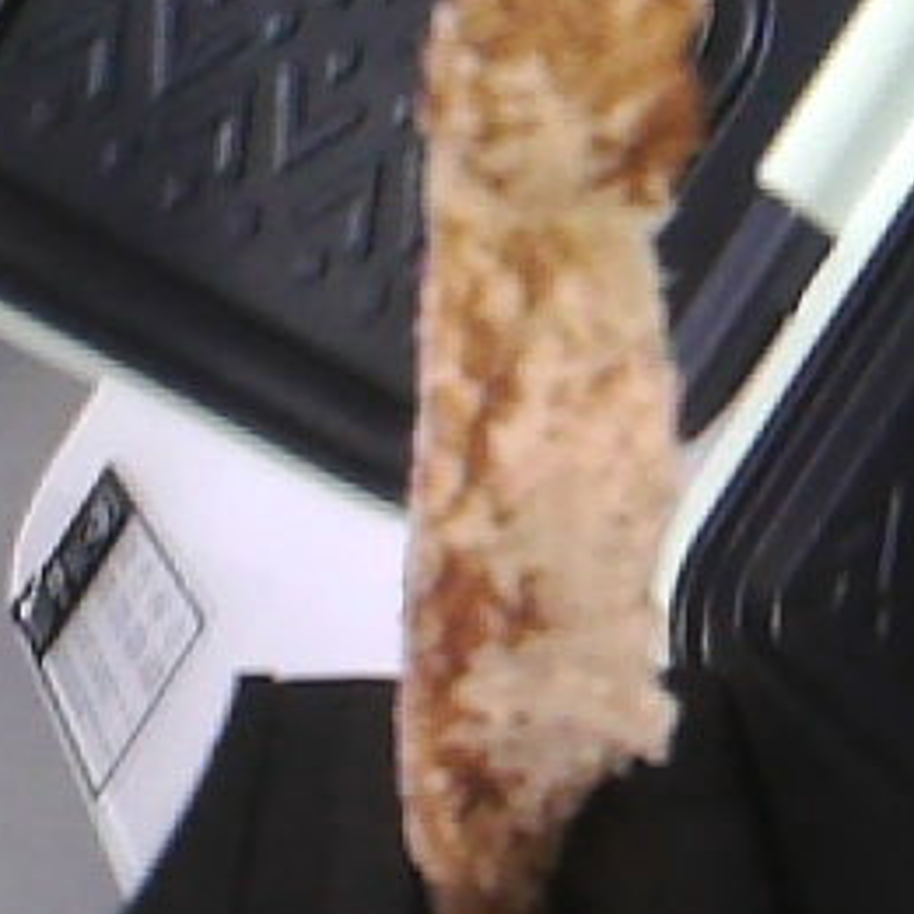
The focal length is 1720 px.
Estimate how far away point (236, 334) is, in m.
0.30
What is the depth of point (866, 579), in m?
0.29
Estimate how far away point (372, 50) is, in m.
0.30
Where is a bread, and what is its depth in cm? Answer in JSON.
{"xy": [562, 113], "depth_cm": 9.4}
